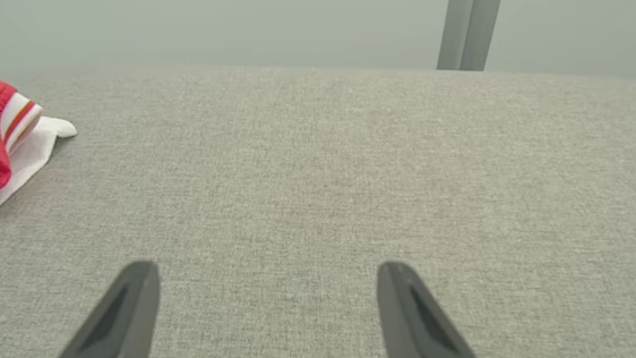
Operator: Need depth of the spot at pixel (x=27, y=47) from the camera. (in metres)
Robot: Roughly 0.763 metres
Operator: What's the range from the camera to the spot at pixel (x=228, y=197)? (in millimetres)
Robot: Roughly 284 millimetres
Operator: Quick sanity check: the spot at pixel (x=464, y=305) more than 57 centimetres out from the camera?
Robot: No
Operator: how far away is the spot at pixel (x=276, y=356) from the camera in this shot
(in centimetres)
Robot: Roughly 20.4 centimetres
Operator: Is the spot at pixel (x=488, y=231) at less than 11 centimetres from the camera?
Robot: No
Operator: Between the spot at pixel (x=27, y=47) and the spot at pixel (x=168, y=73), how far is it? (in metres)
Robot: Roughly 0.440 metres
